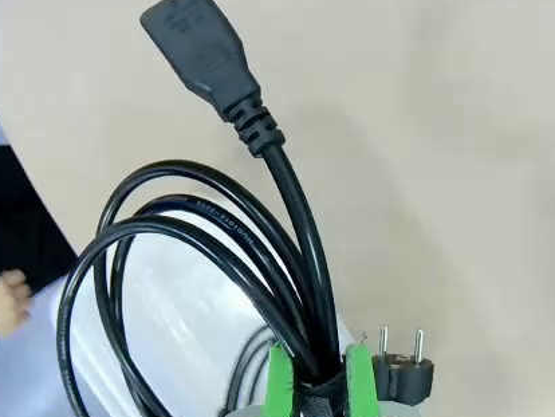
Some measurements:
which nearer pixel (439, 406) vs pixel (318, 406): pixel (318, 406)
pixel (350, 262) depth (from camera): 16.1 inches
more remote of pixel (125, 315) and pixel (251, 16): pixel (125, 315)
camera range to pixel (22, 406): 86.8 inches
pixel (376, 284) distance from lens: 15.9 inches
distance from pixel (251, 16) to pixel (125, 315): 12.0 inches
